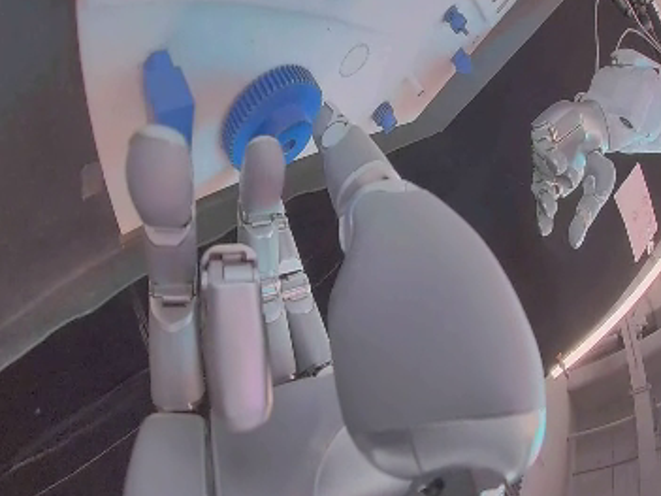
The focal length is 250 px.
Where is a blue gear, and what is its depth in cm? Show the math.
Position in the image: (283, 102)
Opposite edges: (232, 161), (313, 80)
Size in the image = sqrt((313 - 232)**2 + (161 - 80)**2) = 115 px
True size ~ 5.2 cm
Depth = focal length * true size / size in the image = 250 * 5.2 / 115 = 11.3 cm
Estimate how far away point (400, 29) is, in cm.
15.2
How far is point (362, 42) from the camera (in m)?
0.139
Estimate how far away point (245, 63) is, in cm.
9.6
